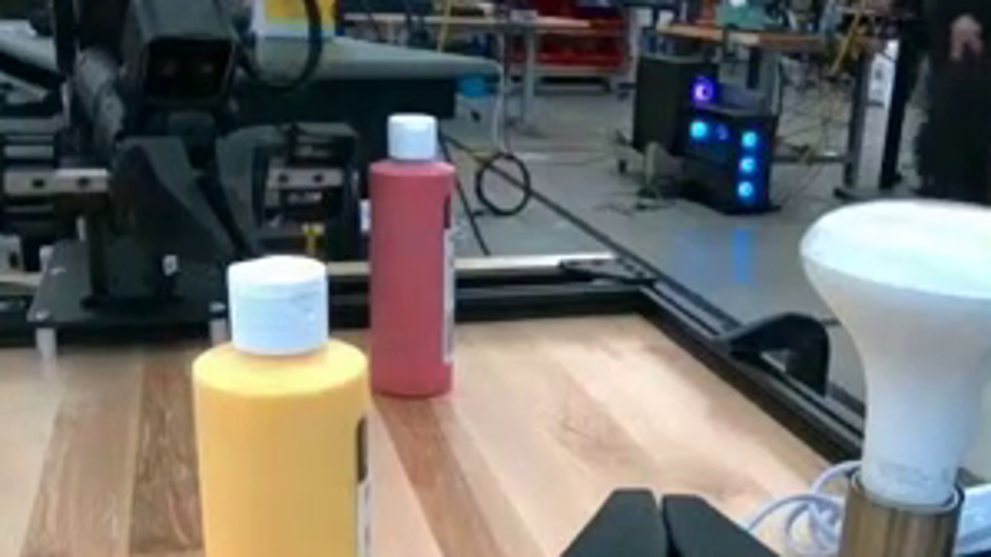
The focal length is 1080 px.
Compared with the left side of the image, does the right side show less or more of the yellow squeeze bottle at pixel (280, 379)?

less

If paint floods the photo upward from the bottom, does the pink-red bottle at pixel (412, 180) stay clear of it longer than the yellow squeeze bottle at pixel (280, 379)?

yes

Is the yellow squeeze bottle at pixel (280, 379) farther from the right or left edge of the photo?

right

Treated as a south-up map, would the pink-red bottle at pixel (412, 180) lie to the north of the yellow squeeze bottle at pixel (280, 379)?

no

